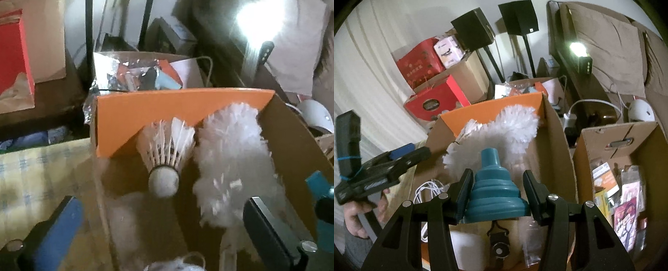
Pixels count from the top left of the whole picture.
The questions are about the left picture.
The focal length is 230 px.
1. How far is the white fluffy duster seen at <231, 166> located from the cardboard box seen at <292, 136>, in meters?
Around 0.145 m, point to point.
2. How far is it from the surface at <14, 253> over to the white shuttlecock seen at <165, 154>, in meters?
Best guess: 0.157 m.
3. Length of the straight line joining the surface at <272, 270> and the surface at <24, 251>, in meters?
Somewhere around 0.093 m.
4. distance camera the surface at <272, 270>
(Unit: meters)
The surface at <272, 270> sits about 0.070 m away.
5. What's the depth of the white shuttlecock seen at <165, 154> in this frame, in meters?
I'd estimate 0.205 m.
6. Based on this photo, what's the distance between the surface at <306, 129> and the surface at <143, 141>, in meters?
Around 0.201 m.
7. Along the viewing direction, how far away is the cardboard box seen at <292, 136>, in meters?
That's 0.267 m.
